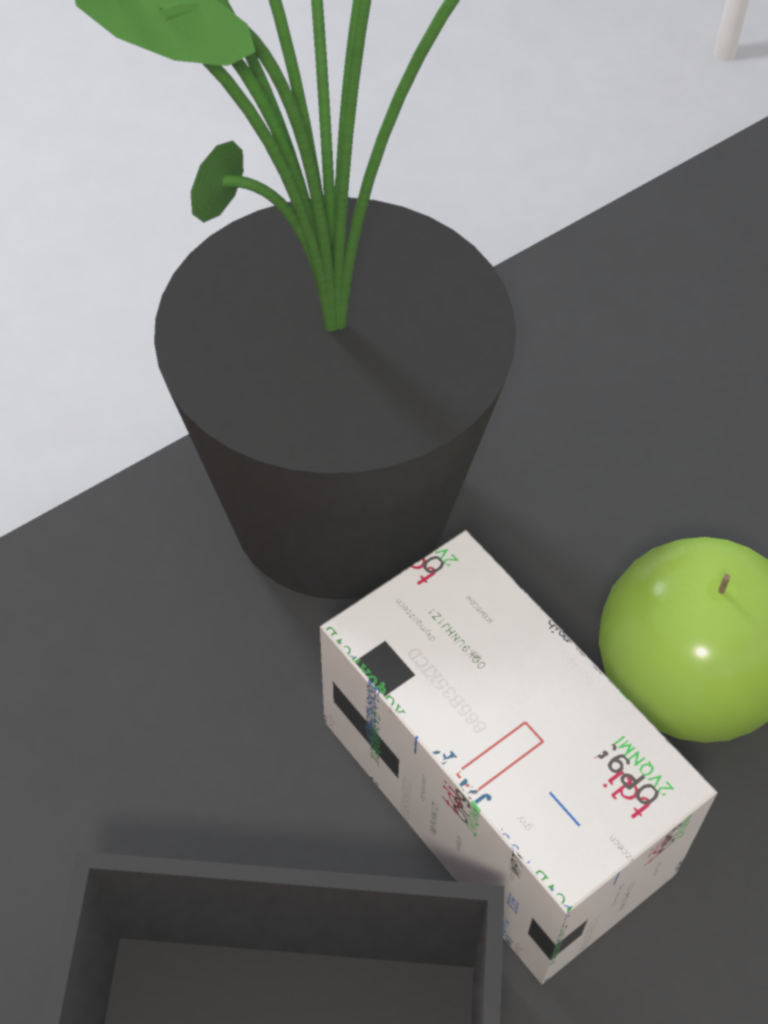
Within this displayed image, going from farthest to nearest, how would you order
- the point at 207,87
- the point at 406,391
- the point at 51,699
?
the point at 207,87, the point at 51,699, the point at 406,391

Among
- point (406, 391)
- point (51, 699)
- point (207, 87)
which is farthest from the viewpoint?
point (207, 87)

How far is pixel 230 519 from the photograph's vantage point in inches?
23.79

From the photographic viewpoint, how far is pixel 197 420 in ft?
1.712

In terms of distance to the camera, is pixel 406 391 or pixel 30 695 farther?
pixel 30 695

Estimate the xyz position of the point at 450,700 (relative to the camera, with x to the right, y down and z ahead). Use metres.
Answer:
(0.023, 0.065, 0.508)

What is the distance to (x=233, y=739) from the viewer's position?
0.585m

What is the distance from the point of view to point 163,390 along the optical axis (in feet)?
5.181

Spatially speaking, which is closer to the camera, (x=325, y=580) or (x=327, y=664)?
(x=327, y=664)

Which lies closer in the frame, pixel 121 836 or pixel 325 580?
pixel 121 836

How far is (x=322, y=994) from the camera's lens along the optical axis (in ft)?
1.730

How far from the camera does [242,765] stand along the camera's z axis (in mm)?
579

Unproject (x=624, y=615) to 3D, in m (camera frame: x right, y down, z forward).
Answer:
(0.090, 0.039, 0.554)

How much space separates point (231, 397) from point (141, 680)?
0.138 meters

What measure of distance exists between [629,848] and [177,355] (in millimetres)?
235

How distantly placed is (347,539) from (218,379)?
81 millimetres

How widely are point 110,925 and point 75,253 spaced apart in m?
1.276

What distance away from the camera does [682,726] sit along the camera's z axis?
1.805 feet

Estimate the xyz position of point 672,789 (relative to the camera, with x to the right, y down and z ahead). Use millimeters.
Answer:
(96, 92, 491)

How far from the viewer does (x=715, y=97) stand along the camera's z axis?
1849mm

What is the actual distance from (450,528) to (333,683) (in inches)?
4.69

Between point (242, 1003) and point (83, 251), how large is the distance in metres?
1.291

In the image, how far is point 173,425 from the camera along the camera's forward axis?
5.096 feet
